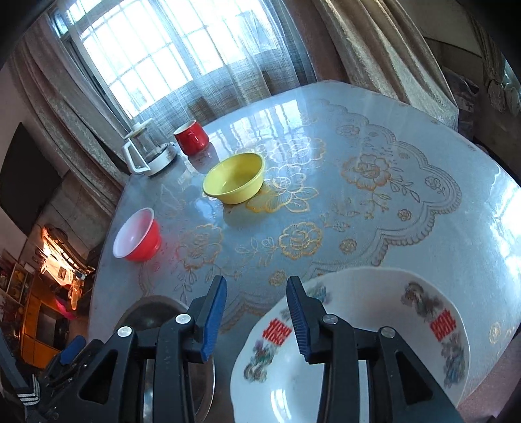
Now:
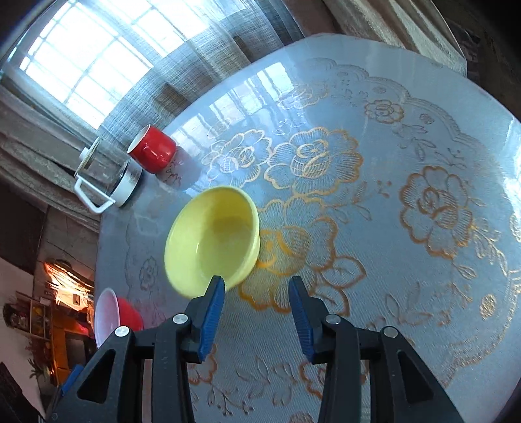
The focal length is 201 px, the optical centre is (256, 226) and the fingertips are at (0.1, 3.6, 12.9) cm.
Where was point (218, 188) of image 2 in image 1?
[243, 154]
